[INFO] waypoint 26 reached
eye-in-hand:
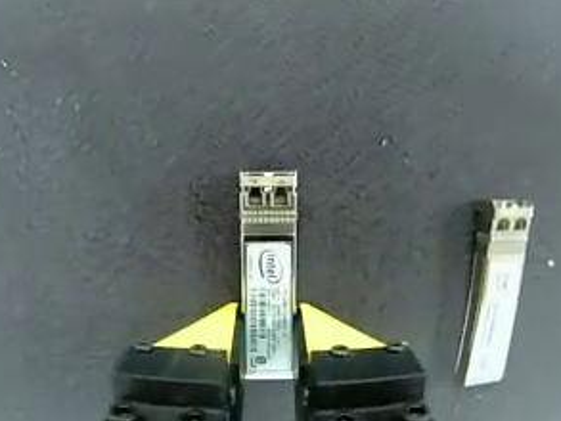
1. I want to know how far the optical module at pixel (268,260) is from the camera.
106mm.
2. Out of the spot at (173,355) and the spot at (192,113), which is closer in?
The spot at (173,355).
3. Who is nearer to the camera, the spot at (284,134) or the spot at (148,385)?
The spot at (148,385).
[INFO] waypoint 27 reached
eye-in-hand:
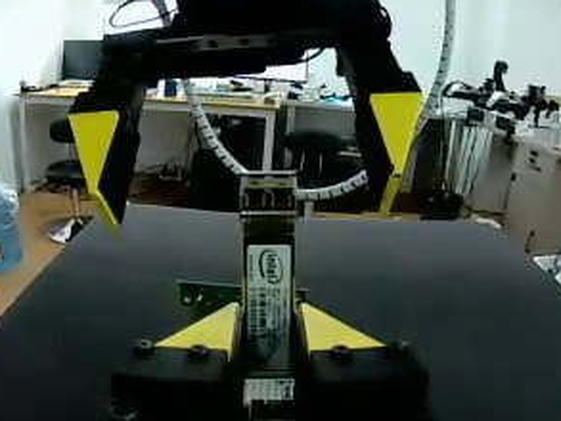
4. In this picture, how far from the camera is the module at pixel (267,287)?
112mm.
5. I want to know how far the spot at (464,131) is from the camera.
2480mm.
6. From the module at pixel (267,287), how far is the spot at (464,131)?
2727mm.
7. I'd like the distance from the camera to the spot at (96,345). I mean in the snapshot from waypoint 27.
339mm.
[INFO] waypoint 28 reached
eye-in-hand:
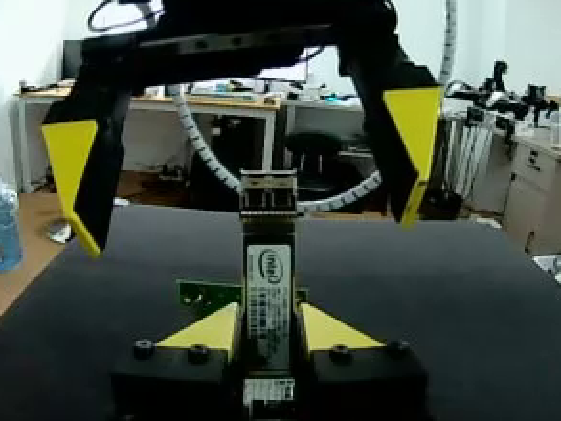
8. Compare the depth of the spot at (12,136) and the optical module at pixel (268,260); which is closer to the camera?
The optical module at pixel (268,260).
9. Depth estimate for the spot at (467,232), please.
641mm.
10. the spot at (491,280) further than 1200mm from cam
No.
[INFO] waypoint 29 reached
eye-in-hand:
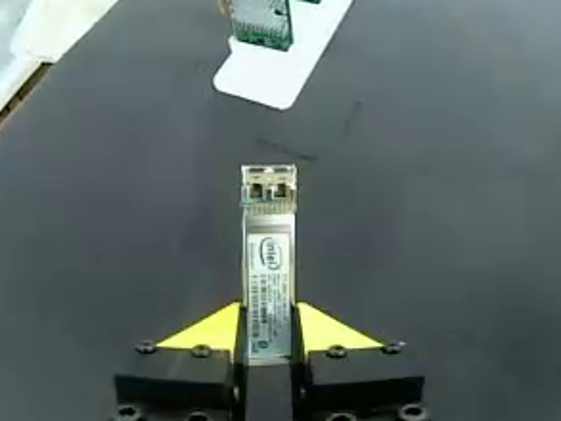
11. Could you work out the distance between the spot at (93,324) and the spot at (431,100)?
328mm.
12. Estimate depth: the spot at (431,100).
325mm.
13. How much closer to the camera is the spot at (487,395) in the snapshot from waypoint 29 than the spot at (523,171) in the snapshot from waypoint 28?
1592mm.
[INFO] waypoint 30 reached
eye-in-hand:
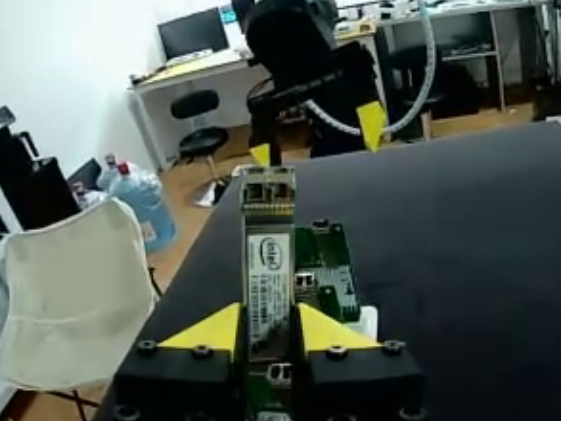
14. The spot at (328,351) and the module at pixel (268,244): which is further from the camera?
The module at pixel (268,244).
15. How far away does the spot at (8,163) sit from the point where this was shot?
1543mm.
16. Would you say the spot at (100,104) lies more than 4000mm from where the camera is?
No.
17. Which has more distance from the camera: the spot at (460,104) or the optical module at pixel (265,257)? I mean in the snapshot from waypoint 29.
The spot at (460,104).
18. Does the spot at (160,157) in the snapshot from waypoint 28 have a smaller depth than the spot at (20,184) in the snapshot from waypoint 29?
No.
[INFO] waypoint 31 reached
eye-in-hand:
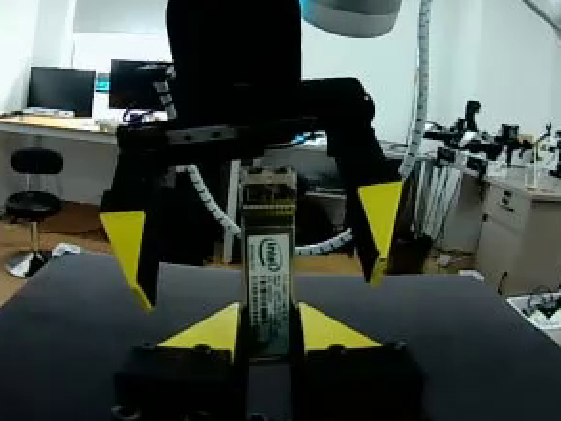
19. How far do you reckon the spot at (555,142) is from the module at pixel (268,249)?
3154mm.
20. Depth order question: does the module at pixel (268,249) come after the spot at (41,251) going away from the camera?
No.
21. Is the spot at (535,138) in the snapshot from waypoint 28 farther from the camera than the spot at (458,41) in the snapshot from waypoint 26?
Yes.
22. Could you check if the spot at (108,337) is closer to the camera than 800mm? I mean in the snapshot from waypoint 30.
No.
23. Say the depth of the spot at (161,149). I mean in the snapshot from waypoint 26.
108mm.
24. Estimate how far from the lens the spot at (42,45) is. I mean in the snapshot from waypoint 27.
2444mm.
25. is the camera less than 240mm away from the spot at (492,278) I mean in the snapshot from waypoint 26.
Yes.
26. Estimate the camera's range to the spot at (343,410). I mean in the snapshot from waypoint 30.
76mm.
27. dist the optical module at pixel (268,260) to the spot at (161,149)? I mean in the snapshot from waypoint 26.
42mm.
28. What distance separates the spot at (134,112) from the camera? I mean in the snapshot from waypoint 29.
352mm.
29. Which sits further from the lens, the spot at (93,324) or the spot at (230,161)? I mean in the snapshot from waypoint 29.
The spot at (230,161).
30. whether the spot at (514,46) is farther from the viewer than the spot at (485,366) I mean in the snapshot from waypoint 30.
Yes.
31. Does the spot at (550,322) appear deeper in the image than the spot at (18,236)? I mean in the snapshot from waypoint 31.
No.
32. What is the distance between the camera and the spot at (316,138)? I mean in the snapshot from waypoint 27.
2306mm.
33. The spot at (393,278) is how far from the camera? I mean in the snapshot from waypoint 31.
629mm.
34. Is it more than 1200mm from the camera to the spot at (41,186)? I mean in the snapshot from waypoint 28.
Yes.
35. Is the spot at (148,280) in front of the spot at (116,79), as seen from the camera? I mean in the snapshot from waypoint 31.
Yes.
